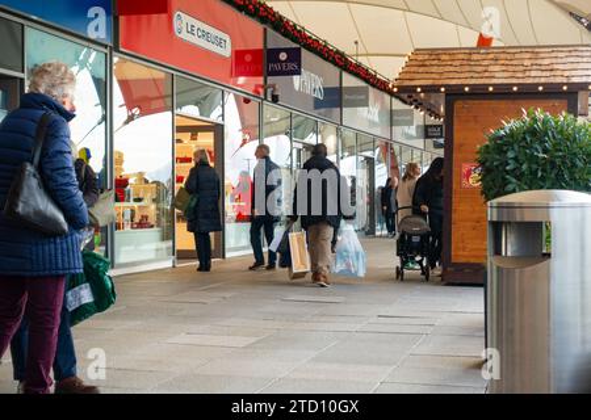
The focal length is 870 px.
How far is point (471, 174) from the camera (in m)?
10.945
